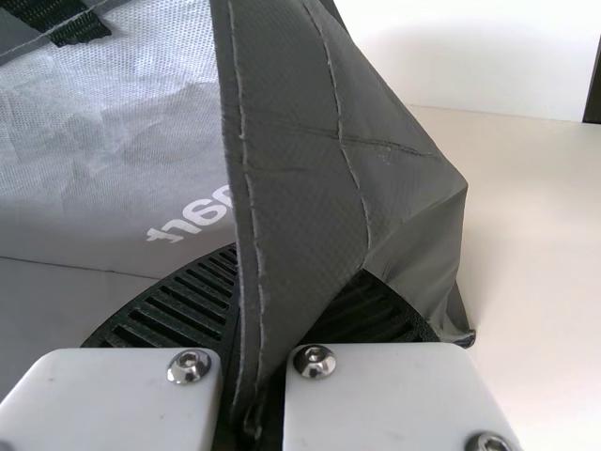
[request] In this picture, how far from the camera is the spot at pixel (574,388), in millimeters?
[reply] The depth is 318 millimeters.
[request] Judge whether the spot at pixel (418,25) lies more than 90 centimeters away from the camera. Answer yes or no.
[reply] No
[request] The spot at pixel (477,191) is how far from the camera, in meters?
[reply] Estimated at 0.424 meters.
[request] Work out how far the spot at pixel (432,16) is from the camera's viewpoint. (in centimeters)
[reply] That's 36.1 centimeters.
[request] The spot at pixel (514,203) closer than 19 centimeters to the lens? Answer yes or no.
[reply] No
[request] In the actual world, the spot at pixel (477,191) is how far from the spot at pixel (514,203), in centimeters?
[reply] It comes to 4.1 centimeters.
